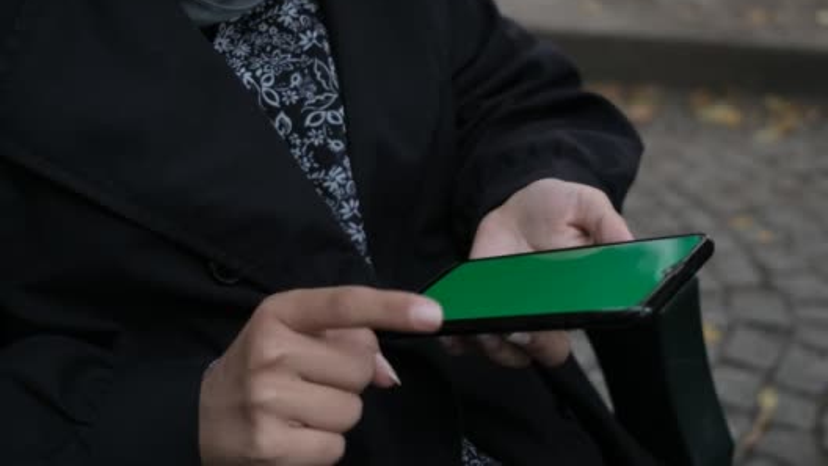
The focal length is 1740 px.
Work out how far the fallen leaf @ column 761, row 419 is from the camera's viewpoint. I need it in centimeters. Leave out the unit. 202
